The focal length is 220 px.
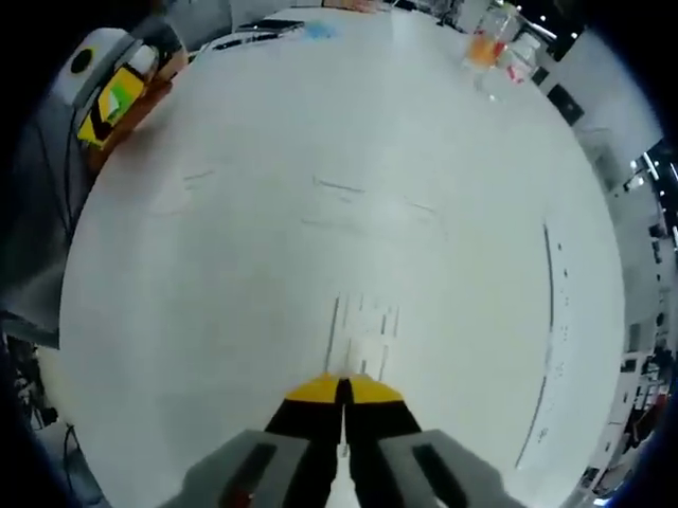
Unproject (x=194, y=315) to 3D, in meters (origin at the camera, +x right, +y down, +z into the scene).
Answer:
(-0.097, 0.032, 0.121)

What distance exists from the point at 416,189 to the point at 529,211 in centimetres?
15.2

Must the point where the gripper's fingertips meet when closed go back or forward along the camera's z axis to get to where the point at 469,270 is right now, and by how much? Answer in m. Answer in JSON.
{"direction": "forward", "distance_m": 0.022}

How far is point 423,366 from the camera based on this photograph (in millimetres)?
130

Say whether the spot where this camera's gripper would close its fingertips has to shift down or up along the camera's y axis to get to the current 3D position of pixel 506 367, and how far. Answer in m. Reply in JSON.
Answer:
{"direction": "down", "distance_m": 0.029}

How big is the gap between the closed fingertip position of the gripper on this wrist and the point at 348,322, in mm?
24

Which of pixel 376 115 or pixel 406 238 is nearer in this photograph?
pixel 406 238

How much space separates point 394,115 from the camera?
0.595 feet

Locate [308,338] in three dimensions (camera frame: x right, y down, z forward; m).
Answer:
(-0.019, 0.042, 0.127)

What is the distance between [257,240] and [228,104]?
0.574 ft

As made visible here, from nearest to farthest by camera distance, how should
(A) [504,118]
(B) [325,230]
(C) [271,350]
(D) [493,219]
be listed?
(C) [271,350] → (B) [325,230] → (D) [493,219] → (A) [504,118]

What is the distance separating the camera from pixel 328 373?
12.3 centimetres

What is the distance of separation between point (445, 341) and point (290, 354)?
102 millimetres

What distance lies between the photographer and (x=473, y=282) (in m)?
0.147

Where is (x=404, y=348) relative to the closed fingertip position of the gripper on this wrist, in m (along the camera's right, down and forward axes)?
(0.028, -0.004, 0.003)

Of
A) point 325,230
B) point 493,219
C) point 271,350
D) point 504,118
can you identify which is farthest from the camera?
point 504,118

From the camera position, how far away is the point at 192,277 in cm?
12.7

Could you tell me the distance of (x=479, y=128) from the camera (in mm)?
200

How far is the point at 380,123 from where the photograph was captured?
0.175 metres

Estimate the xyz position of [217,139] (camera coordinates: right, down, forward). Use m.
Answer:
(-0.112, -0.117, 0.155)

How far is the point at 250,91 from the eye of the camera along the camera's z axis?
0.576 feet

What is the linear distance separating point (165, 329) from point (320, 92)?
25.8 centimetres

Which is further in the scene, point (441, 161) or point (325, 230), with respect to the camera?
point (441, 161)

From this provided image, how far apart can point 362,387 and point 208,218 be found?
146 millimetres

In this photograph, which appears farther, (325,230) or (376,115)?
(376,115)

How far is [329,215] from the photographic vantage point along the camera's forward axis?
14.6 centimetres

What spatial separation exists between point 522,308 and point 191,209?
0.948ft
